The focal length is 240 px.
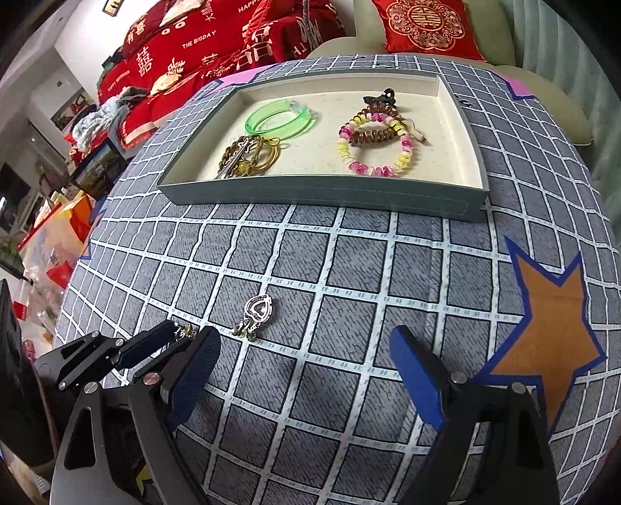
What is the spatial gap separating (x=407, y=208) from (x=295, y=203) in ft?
0.279

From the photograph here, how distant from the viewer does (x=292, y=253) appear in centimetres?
16.6

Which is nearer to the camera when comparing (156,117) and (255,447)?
(255,447)

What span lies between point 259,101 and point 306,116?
0.135 meters

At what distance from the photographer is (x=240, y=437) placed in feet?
0.396

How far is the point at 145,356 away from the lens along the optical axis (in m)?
0.140

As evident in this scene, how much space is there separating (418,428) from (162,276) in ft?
0.756

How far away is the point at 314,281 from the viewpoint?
6.03 inches

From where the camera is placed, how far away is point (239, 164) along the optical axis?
0.207 m

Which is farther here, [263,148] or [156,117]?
[156,117]

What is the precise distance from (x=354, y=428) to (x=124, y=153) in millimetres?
1980

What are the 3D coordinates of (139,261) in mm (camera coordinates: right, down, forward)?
(-177, -4, 214)

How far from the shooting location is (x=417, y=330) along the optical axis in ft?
0.406

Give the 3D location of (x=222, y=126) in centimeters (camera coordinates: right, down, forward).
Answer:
(-10.9, -18.9, 27.0)

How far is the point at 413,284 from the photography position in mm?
136

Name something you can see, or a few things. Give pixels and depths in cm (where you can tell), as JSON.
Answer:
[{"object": "pink-and-yellow bead bracelet", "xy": [375, 150]}, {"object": "green bangle", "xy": [281, 121]}, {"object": "checked cloth", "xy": [349, 272], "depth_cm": 15.0}]

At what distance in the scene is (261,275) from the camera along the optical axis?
0.165 m

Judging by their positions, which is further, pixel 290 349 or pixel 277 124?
pixel 277 124
